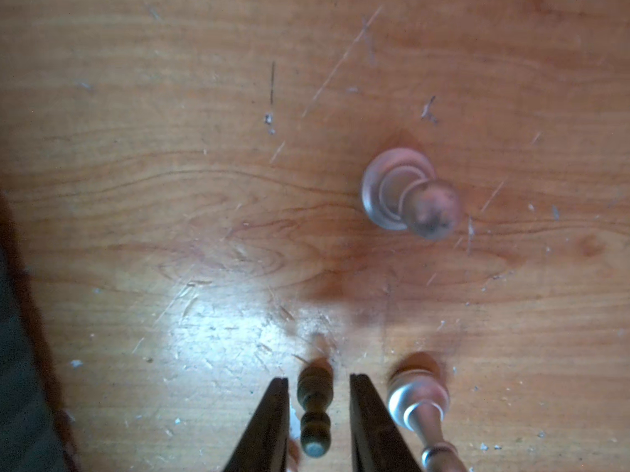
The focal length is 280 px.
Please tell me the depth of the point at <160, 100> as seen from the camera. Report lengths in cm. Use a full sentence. The distance between the lens and the point at <160, 100> is 9.0 centimeters.
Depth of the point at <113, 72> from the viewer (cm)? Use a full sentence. In this image, the depth of the point at <113, 72> is roughly 8.7 centimeters.
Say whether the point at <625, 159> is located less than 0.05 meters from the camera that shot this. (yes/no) no
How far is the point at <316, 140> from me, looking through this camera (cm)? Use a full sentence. From the lens, the point at <316, 140> is about 9.3 centimeters away.
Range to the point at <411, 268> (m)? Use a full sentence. The camera is separated from the point at <411, 268> by 0.106 meters.
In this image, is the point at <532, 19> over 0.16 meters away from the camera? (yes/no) no
